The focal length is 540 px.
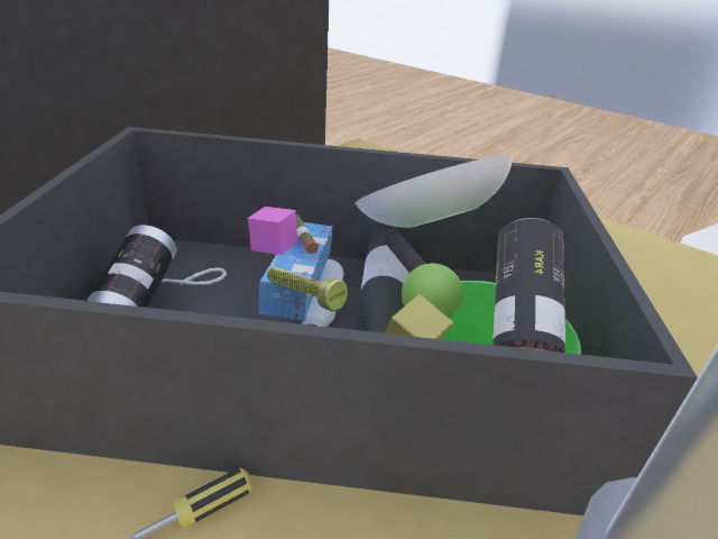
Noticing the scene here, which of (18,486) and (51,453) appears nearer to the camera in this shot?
(18,486)

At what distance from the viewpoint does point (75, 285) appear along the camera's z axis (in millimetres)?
639

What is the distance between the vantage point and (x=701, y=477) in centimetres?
16.8

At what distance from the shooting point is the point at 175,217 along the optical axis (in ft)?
2.644

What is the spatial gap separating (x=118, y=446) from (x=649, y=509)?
442mm

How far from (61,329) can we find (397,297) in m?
0.358

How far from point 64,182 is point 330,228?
1.032 feet

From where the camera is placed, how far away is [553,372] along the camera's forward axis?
0.395 meters

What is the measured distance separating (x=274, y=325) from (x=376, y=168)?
385 millimetres

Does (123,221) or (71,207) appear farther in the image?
(123,221)

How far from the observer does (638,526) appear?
0.195 metres

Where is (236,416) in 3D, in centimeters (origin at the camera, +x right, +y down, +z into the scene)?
(-10.2, 12.2, 45.2)

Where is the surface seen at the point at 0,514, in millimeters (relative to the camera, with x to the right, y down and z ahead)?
(-294, 201, 446)

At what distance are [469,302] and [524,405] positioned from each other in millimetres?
214

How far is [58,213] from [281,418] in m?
0.351

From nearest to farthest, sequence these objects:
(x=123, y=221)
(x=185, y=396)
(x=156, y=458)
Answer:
1. (x=185, y=396)
2. (x=156, y=458)
3. (x=123, y=221)

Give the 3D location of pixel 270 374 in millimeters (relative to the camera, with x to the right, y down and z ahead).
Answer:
(-69, 82, 423)

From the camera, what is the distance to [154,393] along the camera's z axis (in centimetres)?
44.7

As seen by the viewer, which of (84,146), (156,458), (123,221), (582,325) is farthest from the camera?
(84,146)

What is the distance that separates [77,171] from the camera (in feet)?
2.034

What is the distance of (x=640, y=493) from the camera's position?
0.197 metres

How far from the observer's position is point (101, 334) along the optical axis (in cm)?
41.7

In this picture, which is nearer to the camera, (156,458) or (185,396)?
(185,396)
